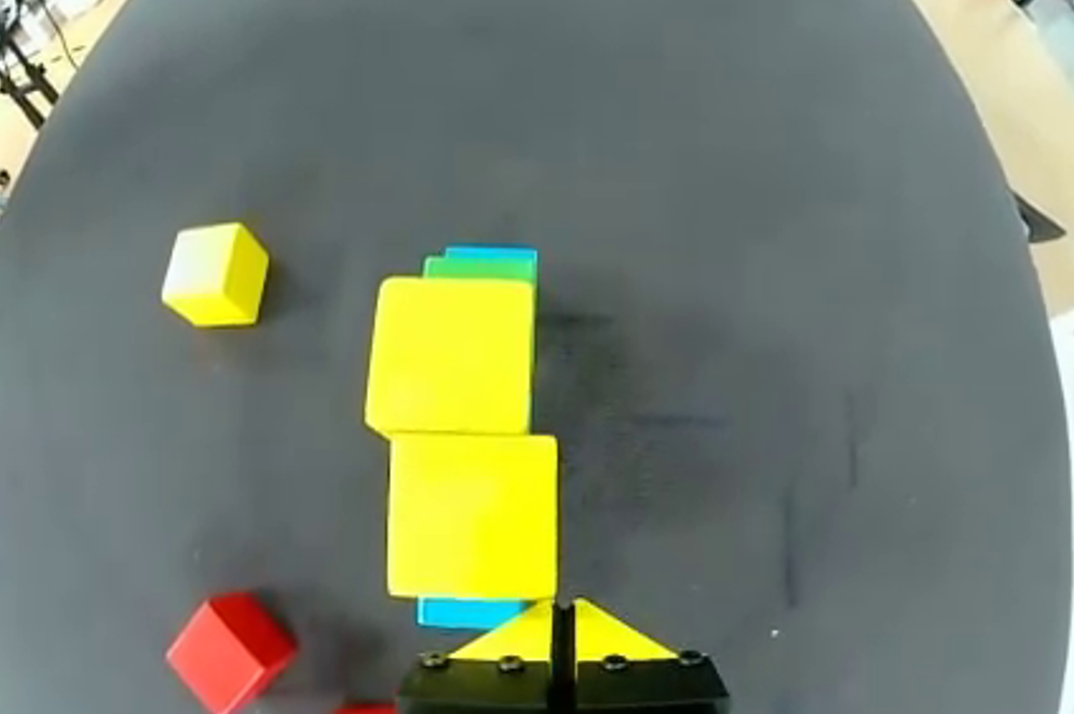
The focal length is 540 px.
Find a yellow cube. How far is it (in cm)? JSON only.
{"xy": [469, 494], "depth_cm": 9.2}
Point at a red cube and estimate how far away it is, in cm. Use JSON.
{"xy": [231, 646], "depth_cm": 12.7}
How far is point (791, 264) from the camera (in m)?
0.210
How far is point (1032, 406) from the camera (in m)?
0.213
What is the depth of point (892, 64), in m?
0.264
